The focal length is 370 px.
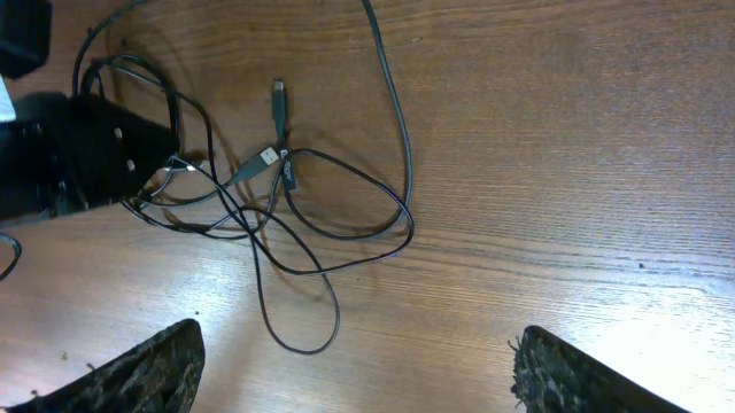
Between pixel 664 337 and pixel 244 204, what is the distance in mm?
342

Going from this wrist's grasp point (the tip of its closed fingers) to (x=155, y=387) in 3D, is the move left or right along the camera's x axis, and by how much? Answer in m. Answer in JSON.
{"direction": "left", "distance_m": 0.042}

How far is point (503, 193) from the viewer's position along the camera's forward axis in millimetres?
264

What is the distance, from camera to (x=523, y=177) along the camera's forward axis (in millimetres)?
257

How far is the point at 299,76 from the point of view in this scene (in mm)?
286

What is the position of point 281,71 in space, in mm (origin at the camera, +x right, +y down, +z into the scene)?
(-64, -104, 289)

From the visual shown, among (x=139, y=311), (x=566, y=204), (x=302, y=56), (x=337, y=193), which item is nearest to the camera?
(x=566, y=204)

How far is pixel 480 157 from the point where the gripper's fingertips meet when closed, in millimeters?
198

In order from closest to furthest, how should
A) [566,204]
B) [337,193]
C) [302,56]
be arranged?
1. [566,204]
2. [302,56]
3. [337,193]

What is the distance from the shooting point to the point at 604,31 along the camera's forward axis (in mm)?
219

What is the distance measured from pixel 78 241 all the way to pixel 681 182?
1.860 ft

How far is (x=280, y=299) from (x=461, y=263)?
17.6cm

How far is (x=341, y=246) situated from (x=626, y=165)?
213 millimetres

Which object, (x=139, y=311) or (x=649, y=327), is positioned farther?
(x=139, y=311)

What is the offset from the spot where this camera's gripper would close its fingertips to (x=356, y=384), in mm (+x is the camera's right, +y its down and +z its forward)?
(-7, 140, 266)

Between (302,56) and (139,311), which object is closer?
(302,56)

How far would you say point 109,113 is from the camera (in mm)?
224

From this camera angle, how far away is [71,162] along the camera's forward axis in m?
0.20

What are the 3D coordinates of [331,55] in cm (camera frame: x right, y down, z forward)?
(-2.4, -11.0, 27.3)

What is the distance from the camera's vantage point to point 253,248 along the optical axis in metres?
0.35

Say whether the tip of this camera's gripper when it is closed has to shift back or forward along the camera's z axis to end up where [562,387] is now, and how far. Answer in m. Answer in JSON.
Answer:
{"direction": "back", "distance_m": 0.020}

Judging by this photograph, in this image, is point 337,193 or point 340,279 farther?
point 340,279

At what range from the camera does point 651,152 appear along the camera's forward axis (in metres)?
0.23

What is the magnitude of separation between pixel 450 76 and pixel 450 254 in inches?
5.18

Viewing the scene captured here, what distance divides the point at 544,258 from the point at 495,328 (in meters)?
0.07

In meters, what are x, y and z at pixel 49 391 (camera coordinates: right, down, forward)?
(-0.472, 0.280, 0.556)

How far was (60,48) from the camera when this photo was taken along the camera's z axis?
1.154ft
